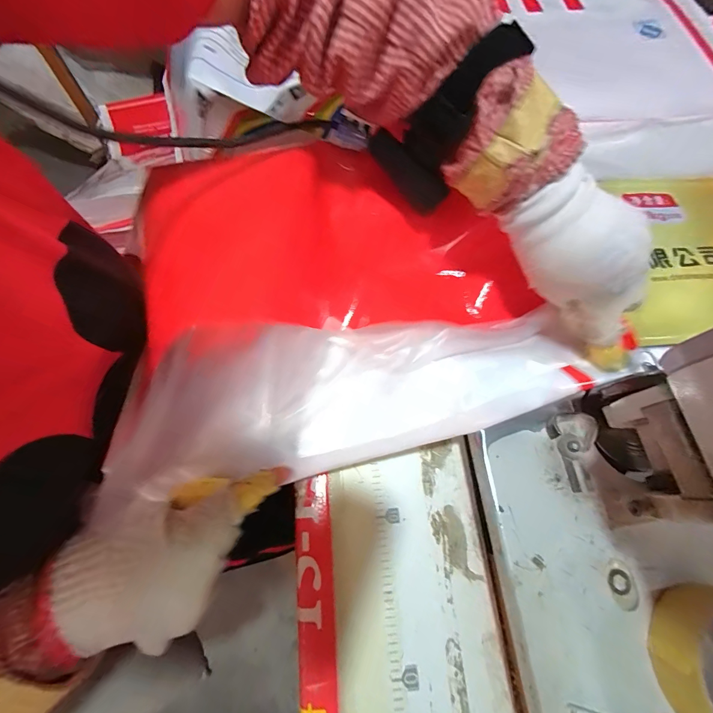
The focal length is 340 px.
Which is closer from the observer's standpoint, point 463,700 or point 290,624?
point 463,700

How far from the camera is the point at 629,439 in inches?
9.94

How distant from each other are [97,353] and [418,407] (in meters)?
0.21

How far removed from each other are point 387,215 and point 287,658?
0.95 metres

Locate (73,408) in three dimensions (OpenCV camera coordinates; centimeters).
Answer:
(-16.0, 2.9, 19.1)

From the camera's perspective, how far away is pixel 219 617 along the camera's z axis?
0.81 meters

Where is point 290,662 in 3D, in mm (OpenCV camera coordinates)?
(-149, 690, 767)

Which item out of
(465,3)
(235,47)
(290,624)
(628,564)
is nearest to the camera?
(465,3)

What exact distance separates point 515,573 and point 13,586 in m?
0.29

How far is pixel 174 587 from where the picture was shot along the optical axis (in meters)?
0.19

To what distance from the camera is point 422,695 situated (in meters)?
0.23

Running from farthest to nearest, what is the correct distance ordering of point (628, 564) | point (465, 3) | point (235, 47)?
point (235, 47)
point (628, 564)
point (465, 3)

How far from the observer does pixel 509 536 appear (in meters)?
0.22

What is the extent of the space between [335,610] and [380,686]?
0.177ft

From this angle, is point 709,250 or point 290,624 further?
point 290,624

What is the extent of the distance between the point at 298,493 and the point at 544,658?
18.4cm

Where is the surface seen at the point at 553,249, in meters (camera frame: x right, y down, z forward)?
(0.130, -0.071, 0.228)

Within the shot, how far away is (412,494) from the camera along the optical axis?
0.913 feet

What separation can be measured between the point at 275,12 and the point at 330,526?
320mm

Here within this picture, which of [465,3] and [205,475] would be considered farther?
[205,475]

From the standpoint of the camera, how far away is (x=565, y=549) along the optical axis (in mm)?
222

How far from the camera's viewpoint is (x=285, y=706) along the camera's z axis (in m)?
0.79

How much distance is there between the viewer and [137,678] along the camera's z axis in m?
0.38
